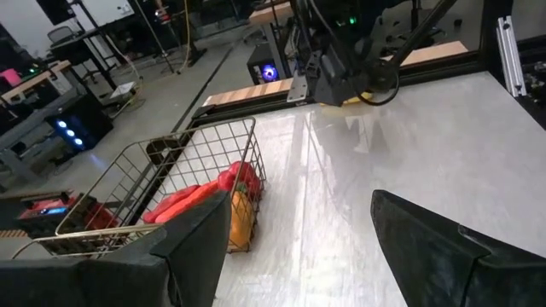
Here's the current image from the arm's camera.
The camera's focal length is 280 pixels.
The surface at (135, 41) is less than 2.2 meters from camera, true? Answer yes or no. no
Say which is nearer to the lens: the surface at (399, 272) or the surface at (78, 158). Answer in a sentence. That's the surface at (399, 272).
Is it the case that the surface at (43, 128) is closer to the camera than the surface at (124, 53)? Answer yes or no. yes
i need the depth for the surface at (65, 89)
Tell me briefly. 3.29 meters.
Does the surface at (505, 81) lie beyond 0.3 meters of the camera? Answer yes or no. yes
